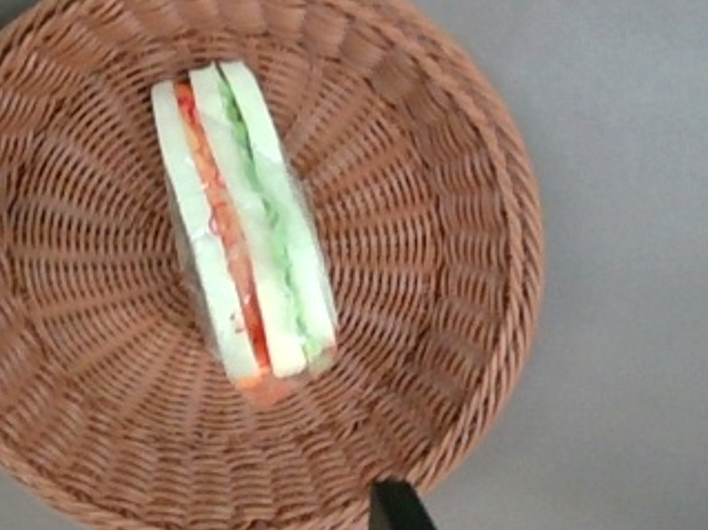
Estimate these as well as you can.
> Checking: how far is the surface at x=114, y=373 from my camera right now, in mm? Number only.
446
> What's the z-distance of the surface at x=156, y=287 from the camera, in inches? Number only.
16.9
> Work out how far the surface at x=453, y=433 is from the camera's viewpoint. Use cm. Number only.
42.6
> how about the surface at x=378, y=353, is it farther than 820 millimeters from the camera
No.
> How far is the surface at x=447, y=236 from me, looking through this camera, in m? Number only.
0.440
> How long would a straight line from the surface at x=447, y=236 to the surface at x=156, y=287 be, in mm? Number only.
148
